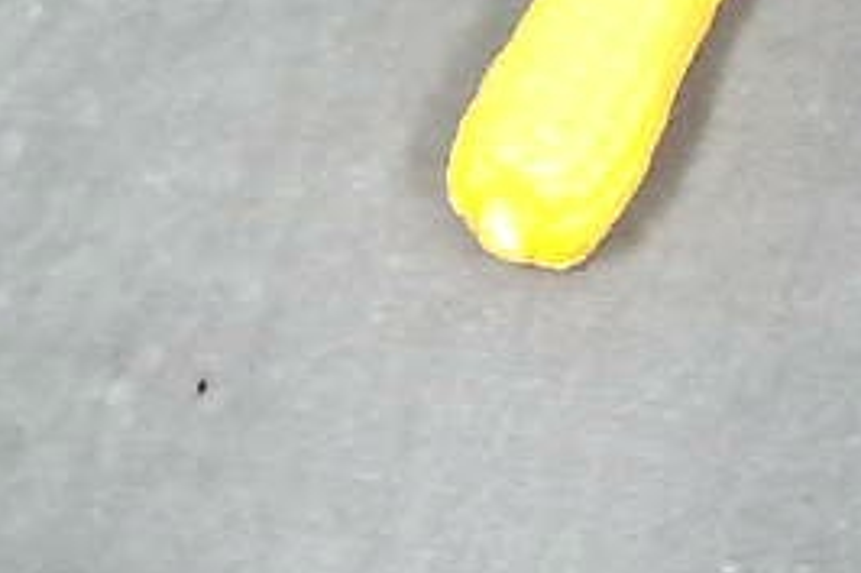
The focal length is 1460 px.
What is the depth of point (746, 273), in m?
0.351
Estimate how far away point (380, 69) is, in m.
0.398
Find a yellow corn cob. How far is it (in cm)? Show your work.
Position in the image: (568, 111)
Endpoints: (534, 3), (677, 80)
Size in the image = sqrt((677 - 534)^2 + (80 - 3)^2) = 162 px
Real size ≈ 3.8 cm
Depth = focal length * real size / size in the image = 1460 * 3.8 / 162 = 34.2 cm
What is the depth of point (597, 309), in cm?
35.5
